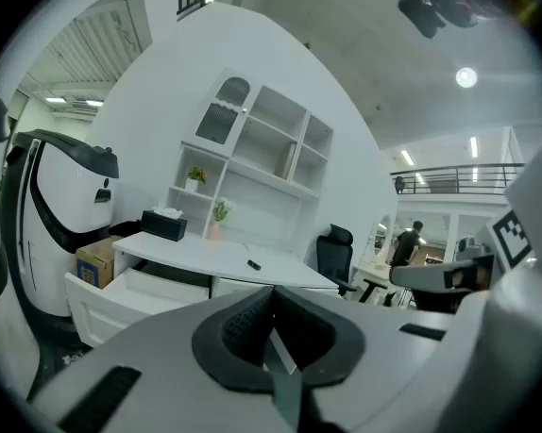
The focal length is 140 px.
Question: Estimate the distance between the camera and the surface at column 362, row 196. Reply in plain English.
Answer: The camera sees the surface at column 362, row 196 at a depth of 5.3 ft.

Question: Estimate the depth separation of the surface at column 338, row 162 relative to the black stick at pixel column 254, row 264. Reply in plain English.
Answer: How much farther the surface at column 338, row 162 is than the black stick at pixel column 254, row 264 from the camera: 2.6 ft.

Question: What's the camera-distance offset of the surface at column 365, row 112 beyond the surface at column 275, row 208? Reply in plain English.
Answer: Along the optical axis, the surface at column 365, row 112 is offset behind the surface at column 275, row 208 by 6.7 ft.

